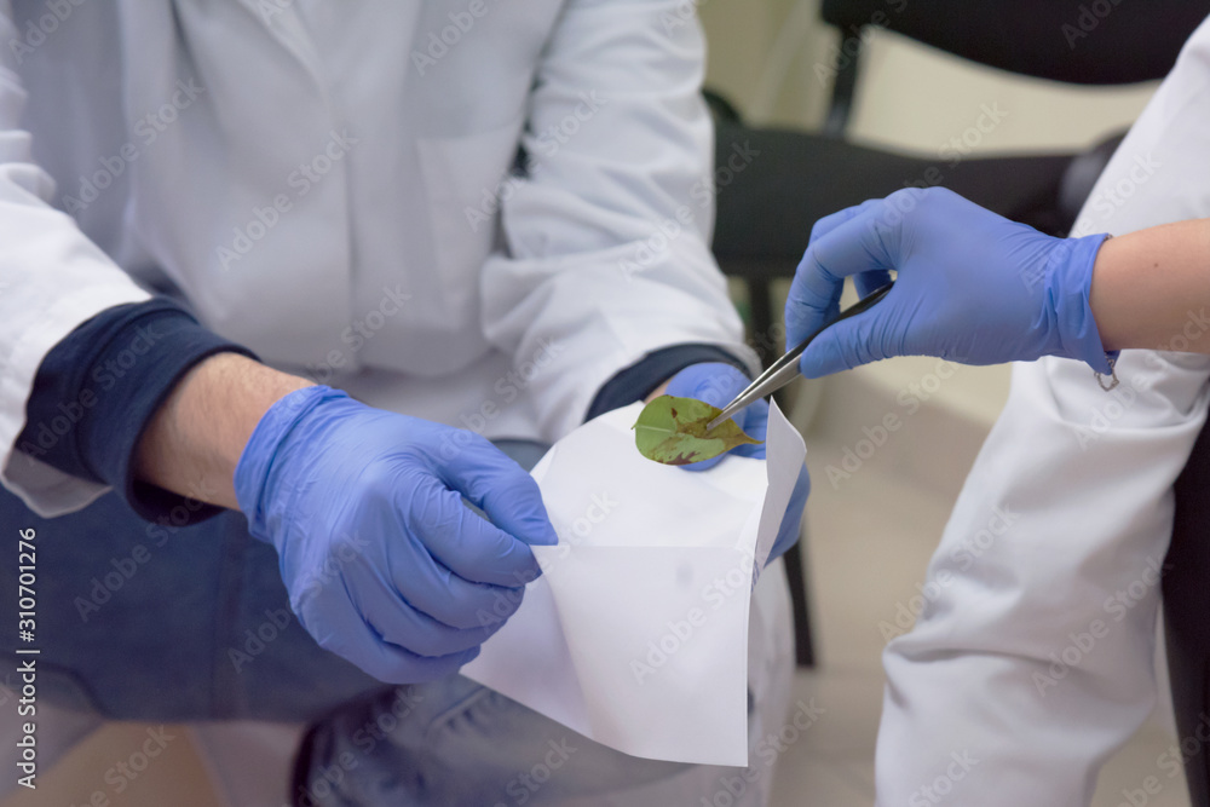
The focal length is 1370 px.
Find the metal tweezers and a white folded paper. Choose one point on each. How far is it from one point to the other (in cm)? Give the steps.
Metal tweezers: at (790, 361), depth ≈ 69.5 cm
White folded paper: at (644, 593), depth ≈ 63.9 cm
Gap across the image ≈ 13.4 cm
Depth gap = 69.5 - 63.9 = 5.6 cm
Total distance = √(gap across the image² + depth gap²) = √(13.4² + 5.6²) = 14.5 cm
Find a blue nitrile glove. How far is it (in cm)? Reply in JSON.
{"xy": [943, 287], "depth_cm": 66.7}
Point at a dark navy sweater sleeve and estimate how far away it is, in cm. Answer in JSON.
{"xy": [116, 397], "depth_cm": 68.2}
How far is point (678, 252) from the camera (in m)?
0.866
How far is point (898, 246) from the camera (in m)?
0.684
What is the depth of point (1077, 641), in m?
0.696
